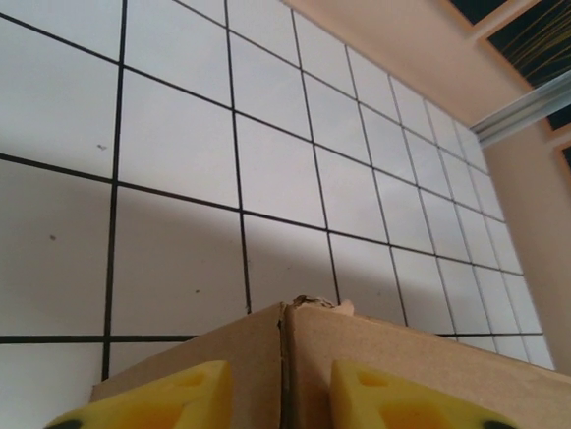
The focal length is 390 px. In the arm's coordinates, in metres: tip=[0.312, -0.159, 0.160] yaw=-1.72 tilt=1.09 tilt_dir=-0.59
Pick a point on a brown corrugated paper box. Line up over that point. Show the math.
Brown corrugated paper box: at (280, 349)
Spot straight below the gripper: (279, 380)
Error right in the picture ≈ 0.000 m
Error up in the picture ≈ 0.007 m
Picture right, in the arm's axes = (cos(yaw), sin(yaw)) = (cos(-1.72), sin(-1.72)) = (-0.149, -0.989)
Picture up, in the arm's axes = (-sin(yaw), cos(yaw)) = (0.989, -0.149)
Move = error right × picture right + error up × picture up = 0.000 × (-0.149, -0.989) + 0.007 × (0.989, -0.149) = (0.007, -0.001) m
Target = tip + move = (0.312, -0.159) + (0.007, -0.001) = (0.319, -0.160) m
Distance to move = √(0.007² + (-0.001)²) = 0.007 m
Already lined up (within 0.02 m)? 0.007 < 0.02, so yes
